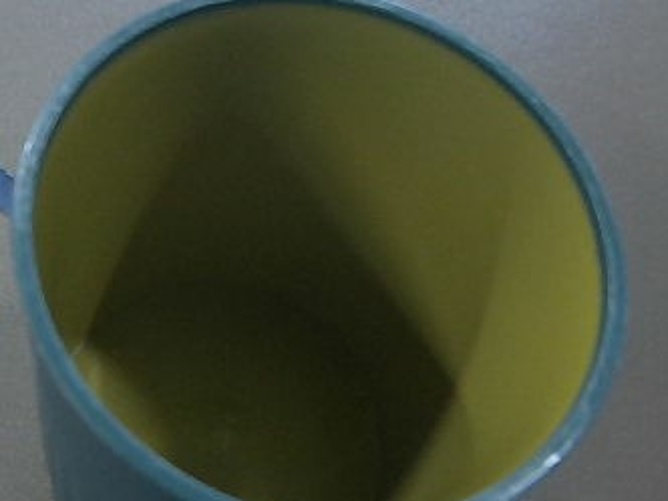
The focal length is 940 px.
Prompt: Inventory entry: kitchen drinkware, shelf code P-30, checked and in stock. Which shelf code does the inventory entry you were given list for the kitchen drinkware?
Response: The shelf code listed is P-30.

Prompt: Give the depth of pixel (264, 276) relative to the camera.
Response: roughly 8 inches

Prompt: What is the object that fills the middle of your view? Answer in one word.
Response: Mug

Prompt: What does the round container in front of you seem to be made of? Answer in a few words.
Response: Glazed ceramic or enamel, by its look

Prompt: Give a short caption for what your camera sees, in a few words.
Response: Empty blue mug with yellow inside

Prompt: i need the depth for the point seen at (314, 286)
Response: roughly 8 inches

